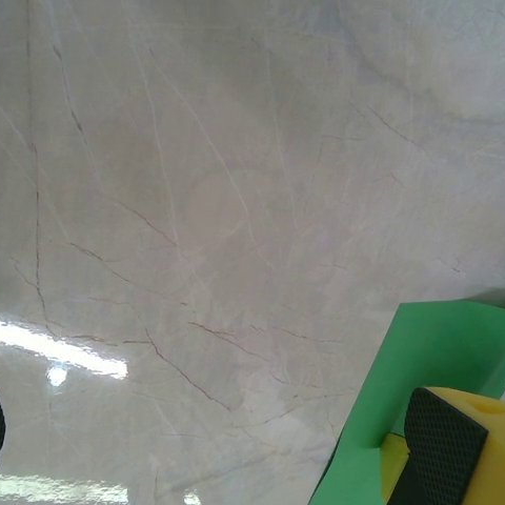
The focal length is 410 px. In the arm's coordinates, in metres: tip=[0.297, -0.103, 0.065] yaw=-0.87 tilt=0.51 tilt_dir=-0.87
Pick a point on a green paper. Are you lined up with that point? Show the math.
Green paper: at (465, 346)
Going straight down, the gripper lands at: (126, 307)
Offset right in the picture: about 0.221 m
Offset up in the picture: about -0.098 m
Picture right, in the arm's axes = (cos(yaw), sin(yaw)) = (cos(-0.87), sin(-0.87)) = (0.645, -0.764)
Picture up, in the arm's axes = (-sin(yaw), cos(yaw)) = (0.764, 0.645)
Move = offset right * picture right + offset up * picture up = 0.221 * (0.645, -0.764) + (-0.098) * (0.764, 0.645) = (0.068, -0.232) m
Goal = tip + move = (0.297, -0.103) + (0.068, -0.232) = (0.365, -0.335) m
Length of the move = sqrt(0.068^2 + (-0.232)^2) = 0.242 m
Lined up (within 0.02 m)? 0.242 >= 0.02, so no
